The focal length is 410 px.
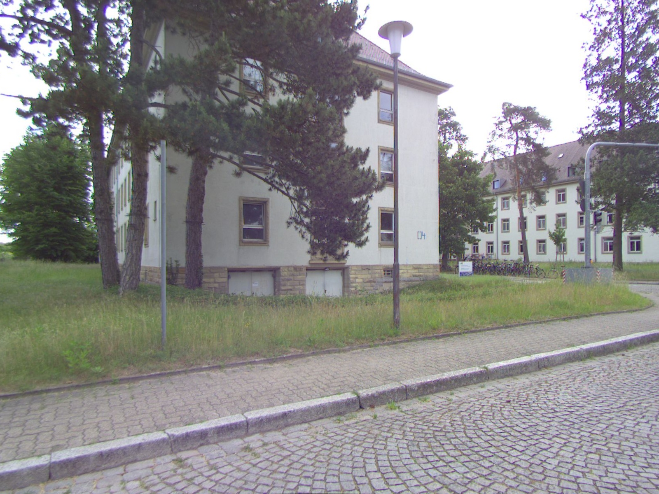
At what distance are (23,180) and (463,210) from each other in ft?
142

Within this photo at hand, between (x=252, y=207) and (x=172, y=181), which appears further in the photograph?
(x=252, y=207)

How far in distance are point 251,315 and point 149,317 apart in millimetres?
1770

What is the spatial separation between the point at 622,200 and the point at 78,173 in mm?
51653

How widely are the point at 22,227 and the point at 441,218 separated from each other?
44.1 metres

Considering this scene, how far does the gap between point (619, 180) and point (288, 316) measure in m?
29.7

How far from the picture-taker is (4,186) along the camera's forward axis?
45381 mm

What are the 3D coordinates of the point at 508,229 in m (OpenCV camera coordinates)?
(28.80, -2.70, 66.35)

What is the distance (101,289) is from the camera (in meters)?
12.6

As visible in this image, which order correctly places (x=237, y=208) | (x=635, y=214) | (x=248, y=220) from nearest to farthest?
(x=237, y=208)
(x=248, y=220)
(x=635, y=214)

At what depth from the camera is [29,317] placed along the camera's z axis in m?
7.69

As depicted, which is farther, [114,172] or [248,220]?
[114,172]

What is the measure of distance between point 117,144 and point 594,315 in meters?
11.5

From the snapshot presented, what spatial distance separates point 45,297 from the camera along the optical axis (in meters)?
11.4

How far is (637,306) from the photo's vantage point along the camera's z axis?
11.7 metres

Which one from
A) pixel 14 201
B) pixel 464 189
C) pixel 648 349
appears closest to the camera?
pixel 648 349

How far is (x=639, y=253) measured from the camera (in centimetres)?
5130

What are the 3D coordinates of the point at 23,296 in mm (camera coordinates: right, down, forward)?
(-9114, 1404, 11804)

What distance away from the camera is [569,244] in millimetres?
58312

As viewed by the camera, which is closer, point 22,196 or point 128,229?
point 128,229

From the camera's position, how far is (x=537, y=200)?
54113 mm

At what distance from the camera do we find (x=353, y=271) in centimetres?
2270

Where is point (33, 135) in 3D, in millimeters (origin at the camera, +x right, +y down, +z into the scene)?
(-6779, -2451, 9103)
